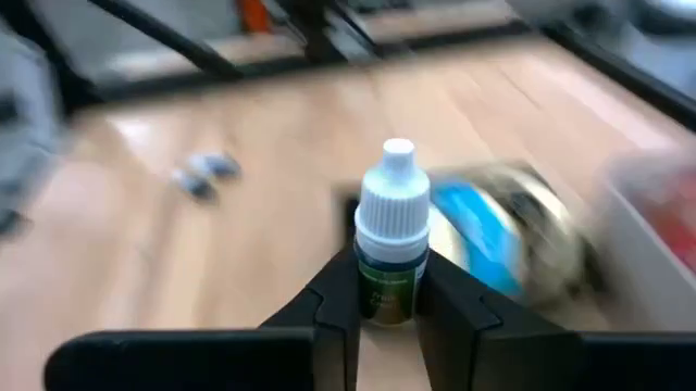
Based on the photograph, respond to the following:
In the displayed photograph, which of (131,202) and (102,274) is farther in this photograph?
(131,202)

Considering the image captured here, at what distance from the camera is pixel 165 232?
12.57 inches

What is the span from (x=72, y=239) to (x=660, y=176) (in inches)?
18.42

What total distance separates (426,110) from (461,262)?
268 millimetres

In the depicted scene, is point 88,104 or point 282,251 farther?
point 88,104

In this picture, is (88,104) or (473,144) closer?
(473,144)

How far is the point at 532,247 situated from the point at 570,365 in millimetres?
189

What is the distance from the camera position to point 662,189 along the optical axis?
217 mm

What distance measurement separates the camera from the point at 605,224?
0.719ft

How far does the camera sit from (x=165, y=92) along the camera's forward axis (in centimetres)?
50.1

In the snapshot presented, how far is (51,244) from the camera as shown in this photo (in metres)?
0.32

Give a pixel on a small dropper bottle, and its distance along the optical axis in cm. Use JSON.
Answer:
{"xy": [387, 227], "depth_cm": 7.4}

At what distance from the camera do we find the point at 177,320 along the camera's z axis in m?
0.26

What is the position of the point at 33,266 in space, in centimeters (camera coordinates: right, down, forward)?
(-27.7, 5.9, 30.5)

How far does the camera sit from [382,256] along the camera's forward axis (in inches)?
3.07

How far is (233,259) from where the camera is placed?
0.955ft

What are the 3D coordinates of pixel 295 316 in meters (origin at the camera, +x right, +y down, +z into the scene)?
(-0.010, 0.021, 0.062)

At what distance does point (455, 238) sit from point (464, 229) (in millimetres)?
10
